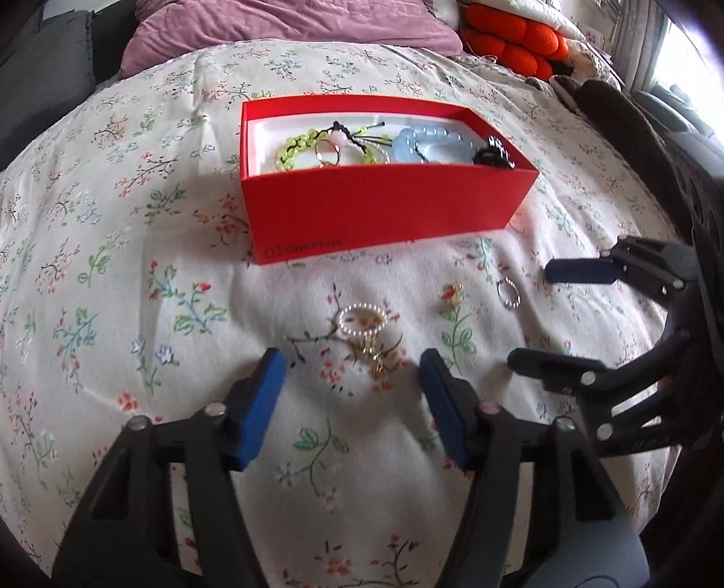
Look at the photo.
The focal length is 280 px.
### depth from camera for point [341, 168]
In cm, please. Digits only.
10.8

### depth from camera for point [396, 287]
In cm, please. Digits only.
14.3

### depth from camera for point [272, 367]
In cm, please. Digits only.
10.0

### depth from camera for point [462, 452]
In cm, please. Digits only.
6.4

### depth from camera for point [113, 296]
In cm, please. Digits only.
11.3

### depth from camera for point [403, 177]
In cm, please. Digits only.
12.2

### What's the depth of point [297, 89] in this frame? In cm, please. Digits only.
25.3

